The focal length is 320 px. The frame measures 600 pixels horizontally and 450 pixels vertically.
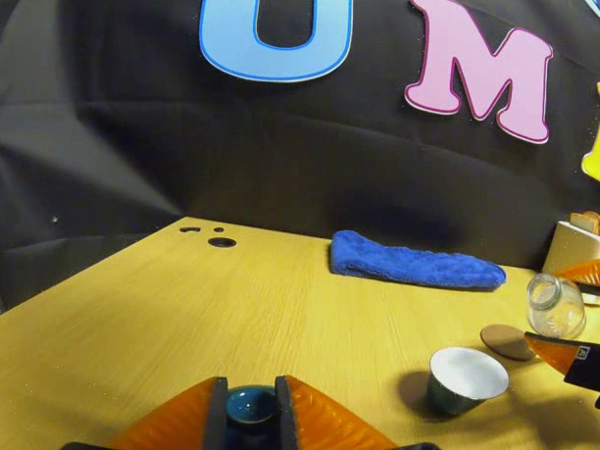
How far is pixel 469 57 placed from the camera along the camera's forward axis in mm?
475

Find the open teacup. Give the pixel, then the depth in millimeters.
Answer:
(467, 375), 219 millimeters

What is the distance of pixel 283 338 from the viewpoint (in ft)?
1.011

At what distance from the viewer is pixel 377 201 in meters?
0.637

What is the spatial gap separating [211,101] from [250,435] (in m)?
0.628

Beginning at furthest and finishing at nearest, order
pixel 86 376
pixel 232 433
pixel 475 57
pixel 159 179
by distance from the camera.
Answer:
pixel 159 179
pixel 475 57
pixel 86 376
pixel 232 433

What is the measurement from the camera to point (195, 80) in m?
0.546

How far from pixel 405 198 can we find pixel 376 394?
18.84 inches

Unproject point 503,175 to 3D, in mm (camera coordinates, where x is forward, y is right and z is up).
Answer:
(570, 452, 125)

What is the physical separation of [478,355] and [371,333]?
0.456 ft

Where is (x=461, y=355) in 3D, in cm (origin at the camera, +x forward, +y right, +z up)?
(24.0, 15.7, -13.3)

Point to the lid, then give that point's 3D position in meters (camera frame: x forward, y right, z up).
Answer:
[250, 406], at (0.106, -0.017, -0.084)

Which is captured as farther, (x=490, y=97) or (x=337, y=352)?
(x=490, y=97)

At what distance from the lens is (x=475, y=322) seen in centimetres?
38.9

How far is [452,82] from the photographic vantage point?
508mm

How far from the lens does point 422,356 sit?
30.0 cm

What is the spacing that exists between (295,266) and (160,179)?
0.392m

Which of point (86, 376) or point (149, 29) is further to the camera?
point (149, 29)

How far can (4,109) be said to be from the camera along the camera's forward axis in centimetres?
38.1
